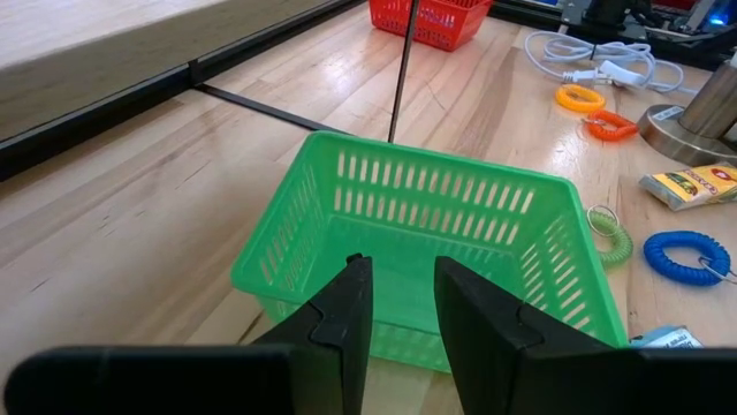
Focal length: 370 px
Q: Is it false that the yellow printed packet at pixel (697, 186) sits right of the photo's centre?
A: no
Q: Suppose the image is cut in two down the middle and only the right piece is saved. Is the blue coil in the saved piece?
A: yes
